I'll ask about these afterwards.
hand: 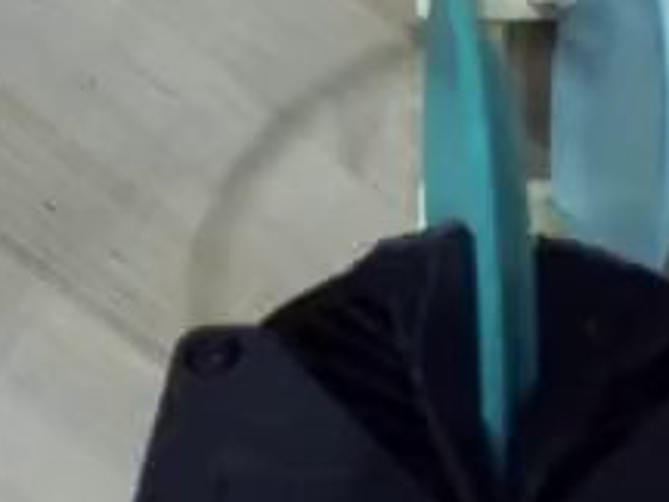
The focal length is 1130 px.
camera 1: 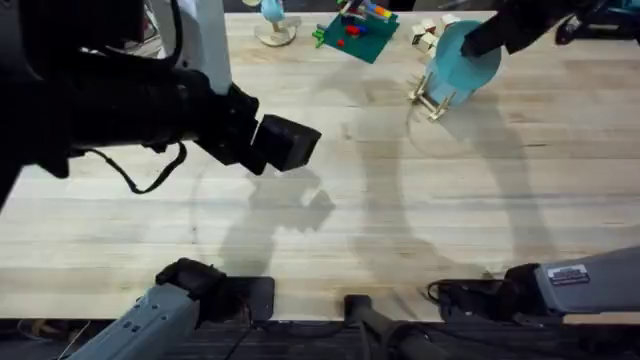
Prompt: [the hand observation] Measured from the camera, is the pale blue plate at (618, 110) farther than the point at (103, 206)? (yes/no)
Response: No.

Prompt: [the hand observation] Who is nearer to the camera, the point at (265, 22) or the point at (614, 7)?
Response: The point at (614, 7).

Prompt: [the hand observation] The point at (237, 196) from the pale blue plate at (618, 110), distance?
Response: 5.4 inches.

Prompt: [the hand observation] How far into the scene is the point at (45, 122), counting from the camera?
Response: 14.9 inches.

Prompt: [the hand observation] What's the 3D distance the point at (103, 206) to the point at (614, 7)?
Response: 7.1 inches.

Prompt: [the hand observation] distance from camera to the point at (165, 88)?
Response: 14.7 inches.

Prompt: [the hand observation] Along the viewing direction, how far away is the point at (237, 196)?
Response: 14.8 inches.

